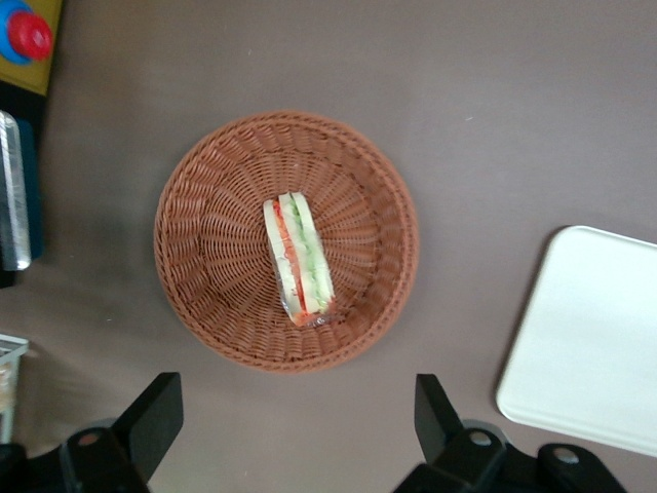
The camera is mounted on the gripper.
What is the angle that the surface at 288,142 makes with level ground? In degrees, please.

Approximately 61°.

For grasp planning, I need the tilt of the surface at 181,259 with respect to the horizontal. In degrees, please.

Approximately 56°.

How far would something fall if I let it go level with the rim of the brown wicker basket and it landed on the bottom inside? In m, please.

Approximately 0.047 m.

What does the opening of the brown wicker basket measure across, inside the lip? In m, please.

Approximately 0.276 m.

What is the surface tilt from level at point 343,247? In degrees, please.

Approximately 4°.

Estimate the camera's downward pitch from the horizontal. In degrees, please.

Approximately 81°.

